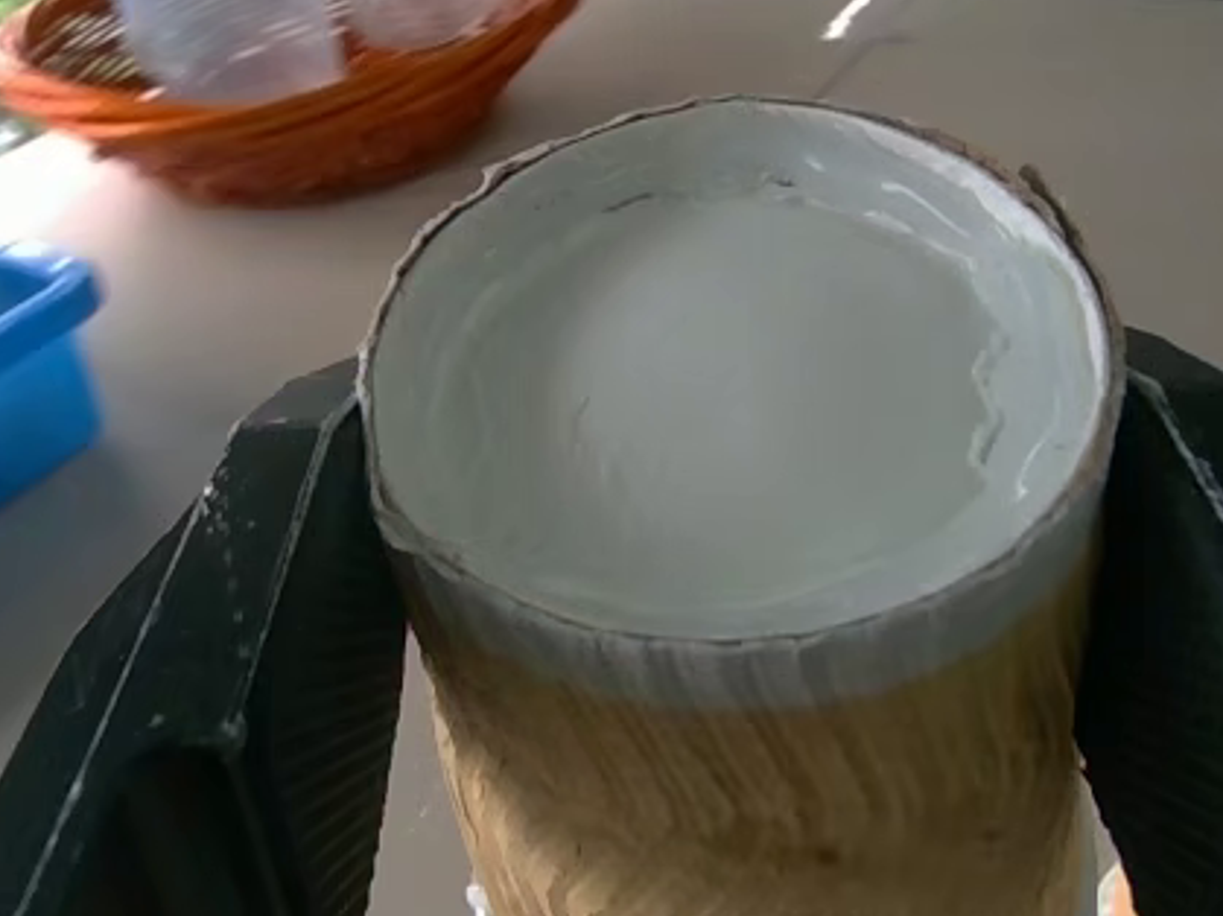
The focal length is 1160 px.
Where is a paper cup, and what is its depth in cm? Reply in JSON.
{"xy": [739, 398], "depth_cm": 8.3}
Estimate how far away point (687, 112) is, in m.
0.099
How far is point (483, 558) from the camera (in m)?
0.073
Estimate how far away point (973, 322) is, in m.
0.082
